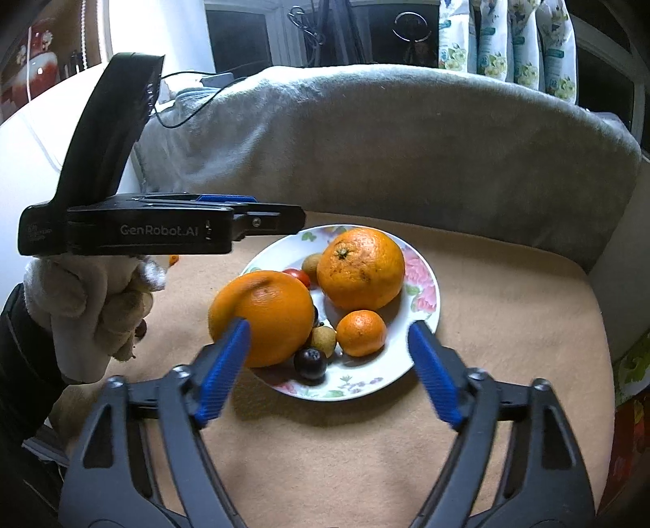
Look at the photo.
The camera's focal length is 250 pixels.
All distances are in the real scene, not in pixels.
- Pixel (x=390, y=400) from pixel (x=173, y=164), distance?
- The distance of pixel (x=390, y=400) from pixel (x=173, y=164) is about 45.7 cm.
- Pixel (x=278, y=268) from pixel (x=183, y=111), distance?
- The distance of pixel (x=278, y=268) from pixel (x=183, y=111) is about 28.1 cm.
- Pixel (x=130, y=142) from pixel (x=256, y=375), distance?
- The distance of pixel (x=130, y=142) from pixel (x=256, y=375) is about 16.8 cm.
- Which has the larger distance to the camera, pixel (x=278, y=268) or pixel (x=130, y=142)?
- From the camera's viewpoint, the farther of pixel (x=278, y=268) and pixel (x=130, y=142) is pixel (x=278, y=268).
